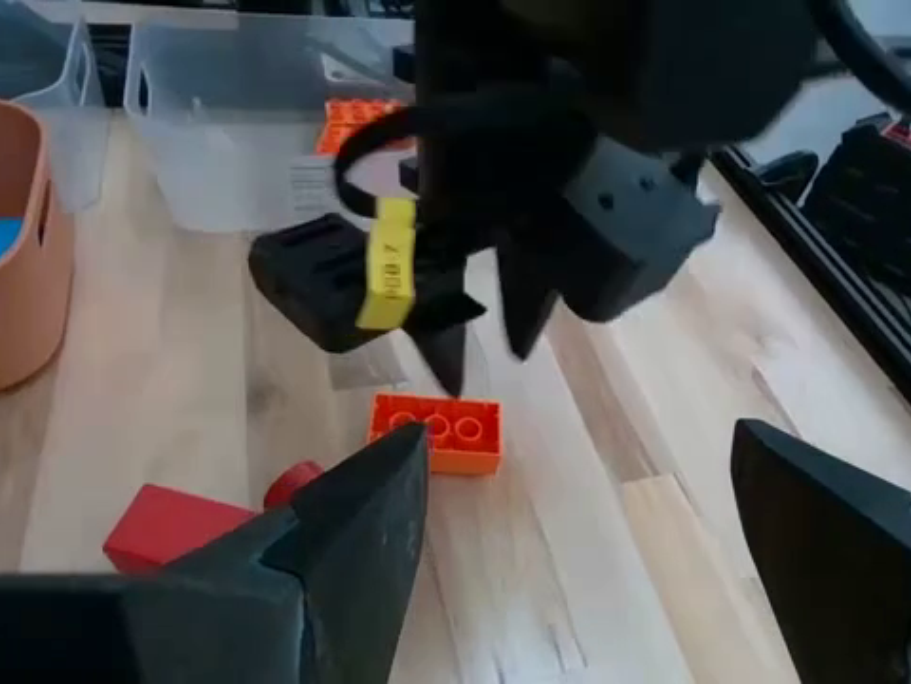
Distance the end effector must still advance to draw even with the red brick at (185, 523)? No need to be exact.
106 mm

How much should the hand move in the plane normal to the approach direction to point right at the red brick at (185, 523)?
left: 142 mm, down: 96 mm

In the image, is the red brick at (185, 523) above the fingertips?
no

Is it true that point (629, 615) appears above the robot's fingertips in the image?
no

